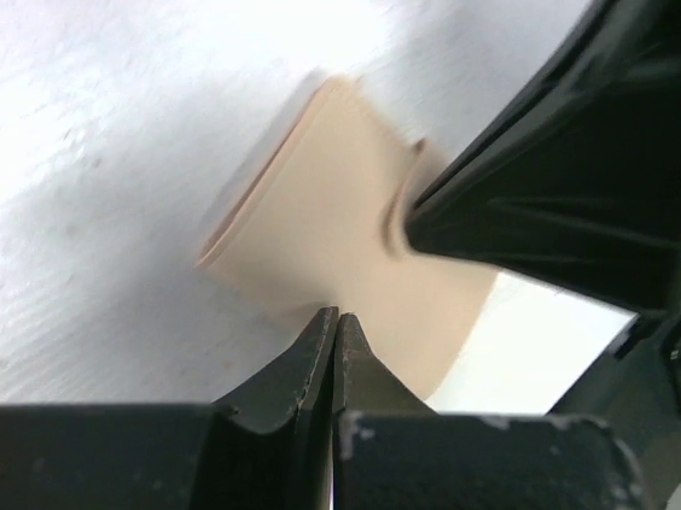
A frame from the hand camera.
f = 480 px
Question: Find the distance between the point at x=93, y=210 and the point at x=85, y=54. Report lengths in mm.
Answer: 42 millimeters.

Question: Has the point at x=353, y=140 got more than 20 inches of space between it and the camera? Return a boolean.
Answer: False

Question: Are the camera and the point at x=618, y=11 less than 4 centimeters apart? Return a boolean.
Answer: False

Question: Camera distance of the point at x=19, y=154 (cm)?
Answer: 12.5 centimeters.

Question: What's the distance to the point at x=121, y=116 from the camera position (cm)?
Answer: 13.6 centimeters.

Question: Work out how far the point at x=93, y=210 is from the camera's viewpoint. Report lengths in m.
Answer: 0.135 meters.

